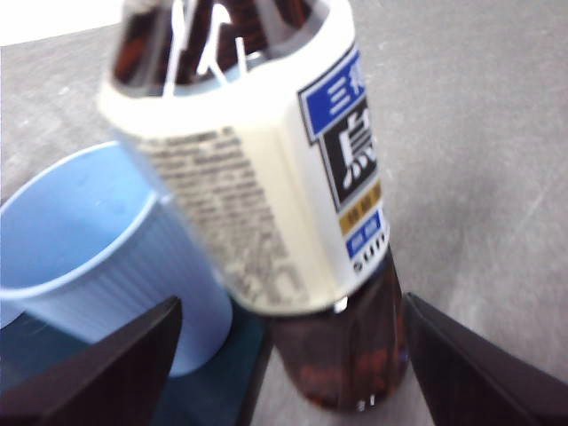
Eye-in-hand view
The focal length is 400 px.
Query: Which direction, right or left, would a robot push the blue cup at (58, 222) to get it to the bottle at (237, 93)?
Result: right
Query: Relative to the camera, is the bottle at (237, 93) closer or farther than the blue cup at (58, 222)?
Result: closer
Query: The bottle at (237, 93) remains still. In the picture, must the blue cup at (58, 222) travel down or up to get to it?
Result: up
